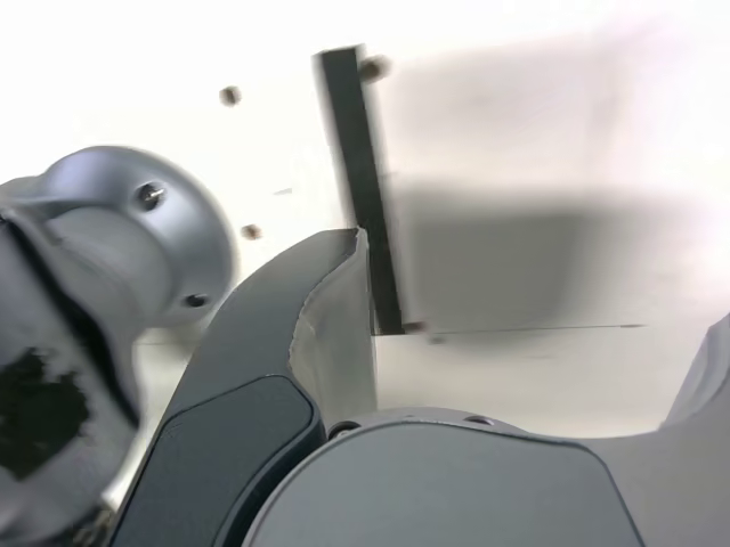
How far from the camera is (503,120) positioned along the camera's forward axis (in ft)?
0.605

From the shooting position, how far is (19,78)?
0.202 meters

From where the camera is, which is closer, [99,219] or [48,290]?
[48,290]

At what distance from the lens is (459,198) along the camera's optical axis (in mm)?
206

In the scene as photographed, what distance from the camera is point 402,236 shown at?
0.220 meters

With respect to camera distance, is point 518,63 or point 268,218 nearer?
point 518,63

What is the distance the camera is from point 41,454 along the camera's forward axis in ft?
0.493

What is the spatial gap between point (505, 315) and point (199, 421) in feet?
0.649

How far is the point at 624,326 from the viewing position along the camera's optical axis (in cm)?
23.2

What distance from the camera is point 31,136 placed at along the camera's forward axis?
217 mm

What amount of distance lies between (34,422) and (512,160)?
0.206m

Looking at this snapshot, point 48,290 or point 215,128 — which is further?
point 215,128

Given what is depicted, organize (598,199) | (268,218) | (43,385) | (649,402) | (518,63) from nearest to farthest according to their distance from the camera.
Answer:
(43,385), (518,63), (598,199), (268,218), (649,402)

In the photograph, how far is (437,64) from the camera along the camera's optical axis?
0.578 feet

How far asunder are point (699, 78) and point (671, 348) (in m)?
0.138

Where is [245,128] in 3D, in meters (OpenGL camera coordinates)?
(-0.052, 0.066, -0.201)

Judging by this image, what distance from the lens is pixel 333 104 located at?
0.190 meters

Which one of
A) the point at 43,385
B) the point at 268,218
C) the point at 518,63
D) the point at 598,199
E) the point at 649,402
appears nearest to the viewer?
the point at 43,385

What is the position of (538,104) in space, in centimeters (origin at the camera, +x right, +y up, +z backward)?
(7.2, 6.9, -17.9)

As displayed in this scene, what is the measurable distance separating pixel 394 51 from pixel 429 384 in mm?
187

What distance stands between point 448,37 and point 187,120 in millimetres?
119

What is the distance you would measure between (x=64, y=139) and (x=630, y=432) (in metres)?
0.358

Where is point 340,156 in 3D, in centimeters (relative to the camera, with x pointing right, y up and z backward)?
(-1.0, 5.3, -20.2)
